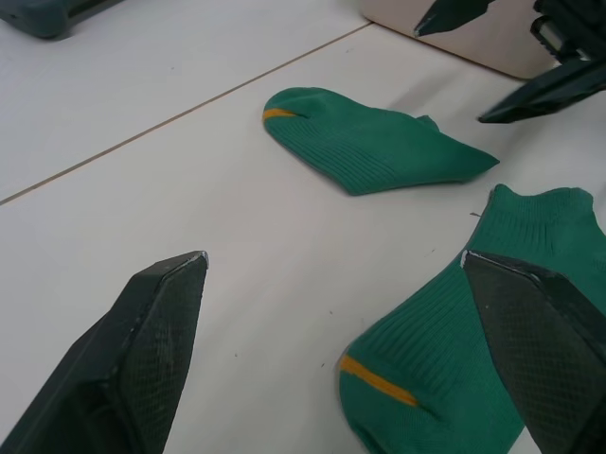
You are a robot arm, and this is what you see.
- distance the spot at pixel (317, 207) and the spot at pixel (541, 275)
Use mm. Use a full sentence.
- distance from the spot at pixel (317, 207) to the spot at pixel (541, 275) is roughly 172 millimeters
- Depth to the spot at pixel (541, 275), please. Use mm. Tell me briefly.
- The depth of the spot at pixel (541, 275) is 74 millimeters.
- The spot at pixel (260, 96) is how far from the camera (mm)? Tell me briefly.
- The spot at pixel (260, 96) sits 308 millimeters from the camera.
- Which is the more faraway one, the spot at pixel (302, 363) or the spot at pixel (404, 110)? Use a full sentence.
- Between the spot at pixel (302, 363) and the spot at pixel (404, 110), the greater distance from the camera belongs to the spot at pixel (404, 110).
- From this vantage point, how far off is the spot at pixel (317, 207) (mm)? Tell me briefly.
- The depth of the spot at pixel (317, 207) is 240 millimeters.
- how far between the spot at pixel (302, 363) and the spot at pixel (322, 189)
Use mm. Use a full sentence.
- The real-world distance between the spot at pixel (302, 363) and the spot at pixel (322, 189) is approximately 117 millimeters.
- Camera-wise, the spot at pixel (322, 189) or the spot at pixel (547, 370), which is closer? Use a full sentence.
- Of the spot at pixel (547, 370) and the spot at pixel (322, 189), the one nearer the lens is the spot at pixel (547, 370).
